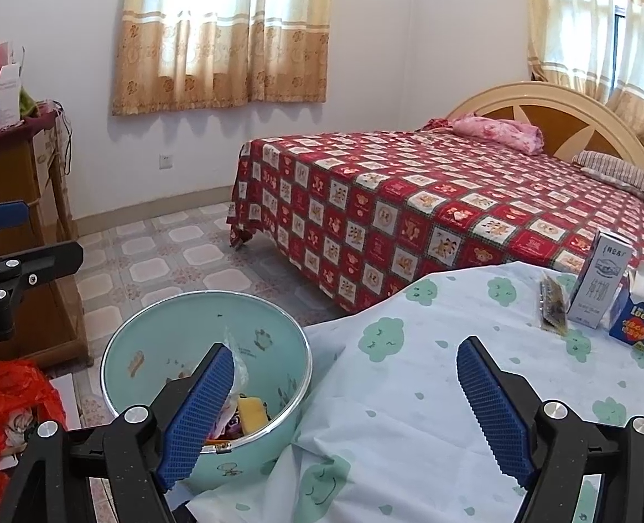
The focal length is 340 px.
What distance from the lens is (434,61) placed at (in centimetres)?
259.4

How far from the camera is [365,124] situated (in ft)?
9.337

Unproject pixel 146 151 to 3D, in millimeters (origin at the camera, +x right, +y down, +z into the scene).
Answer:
(-1113, -680, 1871)

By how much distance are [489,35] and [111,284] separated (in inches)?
124.79

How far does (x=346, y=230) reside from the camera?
3.421ft

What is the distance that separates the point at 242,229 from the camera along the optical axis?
1.623 meters

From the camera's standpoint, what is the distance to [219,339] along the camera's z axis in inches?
17.18

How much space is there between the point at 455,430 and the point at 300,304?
116.6cm

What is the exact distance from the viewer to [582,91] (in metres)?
1.722

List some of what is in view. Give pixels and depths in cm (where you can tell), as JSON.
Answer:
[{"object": "blue carton", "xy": [643, 315]}, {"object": "wooden cabinet", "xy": [47, 302]}, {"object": "dark wrapper", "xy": [551, 307], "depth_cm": 37.7}, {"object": "bin", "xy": [146, 328], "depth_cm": 37.0}, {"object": "grey-white carton", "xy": [597, 282], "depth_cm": 34.5}, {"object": "clouded tablecloth", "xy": [401, 417], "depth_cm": 25.4}]

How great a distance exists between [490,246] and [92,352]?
4.310 ft

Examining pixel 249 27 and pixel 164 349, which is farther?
pixel 249 27

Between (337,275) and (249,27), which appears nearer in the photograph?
(337,275)

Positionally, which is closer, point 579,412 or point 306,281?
point 579,412

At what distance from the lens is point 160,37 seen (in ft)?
4.998

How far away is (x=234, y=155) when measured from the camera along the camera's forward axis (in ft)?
7.497

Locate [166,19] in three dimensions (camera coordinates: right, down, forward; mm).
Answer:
(-943, -1412, 1481)

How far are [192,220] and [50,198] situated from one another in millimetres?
1184
